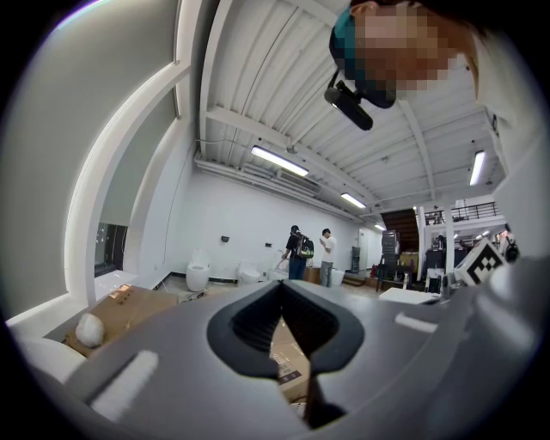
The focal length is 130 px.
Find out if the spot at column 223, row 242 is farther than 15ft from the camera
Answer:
no
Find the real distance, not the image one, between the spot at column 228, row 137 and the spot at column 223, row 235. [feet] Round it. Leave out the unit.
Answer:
7
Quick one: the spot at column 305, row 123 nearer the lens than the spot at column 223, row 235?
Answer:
yes
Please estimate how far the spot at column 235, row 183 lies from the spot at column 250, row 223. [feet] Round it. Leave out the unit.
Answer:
3
